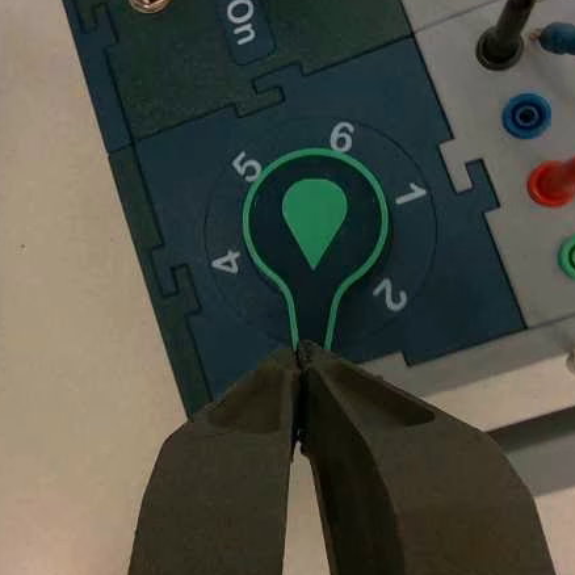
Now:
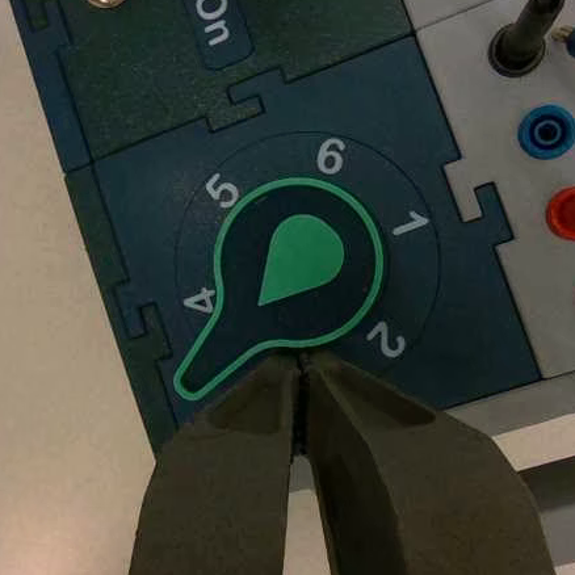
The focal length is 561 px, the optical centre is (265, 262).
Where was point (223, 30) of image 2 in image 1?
[250, 32]
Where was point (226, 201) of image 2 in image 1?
[250, 175]
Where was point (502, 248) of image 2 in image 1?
[489, 215]
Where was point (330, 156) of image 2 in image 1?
[341, 137]
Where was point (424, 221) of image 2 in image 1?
[422, 192]
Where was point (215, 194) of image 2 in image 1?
[241, 170]
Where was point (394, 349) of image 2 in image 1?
[397, 303]
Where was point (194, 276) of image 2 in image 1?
[222, 240]
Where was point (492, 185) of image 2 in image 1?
[481, 161]
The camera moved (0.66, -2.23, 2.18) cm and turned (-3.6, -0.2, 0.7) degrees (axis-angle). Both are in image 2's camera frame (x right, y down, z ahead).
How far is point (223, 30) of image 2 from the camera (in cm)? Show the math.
In image 1: (250, 32)
Lens distortion: small
Without the rotation = (250, 32) rotated by (3.6, 0.2, -0.7) degrees = (248, -10)
Disparity in y = -10 − 30 = -40 px
Pixels from centre = -10 − 262 = -272 px
Depth = (focal length × move down − pixels from centre × move ahead) ÷ disparity = (561 × (-2.23) − (-272) × 2.18) ÷ (-40) = (-1251.03 − (-592.96)) ÷ (-40) = -658.07 ÷ (-40) = 16.5 cm
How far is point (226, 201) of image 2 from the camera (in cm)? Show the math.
In image 1: (250, 175)
Lens distortion: small
Without the rotation = (250, 175) rotated by (3.6, 0.2, -0.7) degrees = (251, 139)
Disparity in y = 139 − 201 = -62 px
Pixels from centre = 139 − 262 = -123 px
Depth = (focal length × move down − pixels from centre × move ahead) ÷ disparity = (561 × (-2.23) − (-123) × 2.18) ÷ (-62) = (-1251.03 − (-268.14)) ÷ (-62) = -982.89 ÷ (-62) = 15.9 cm
